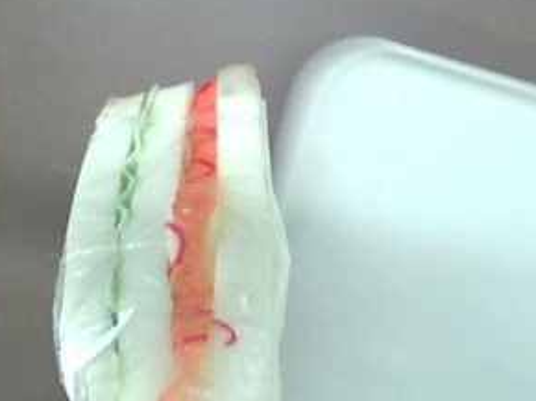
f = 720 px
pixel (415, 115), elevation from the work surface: 0.0 centimetres
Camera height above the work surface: 34.0 centimetres
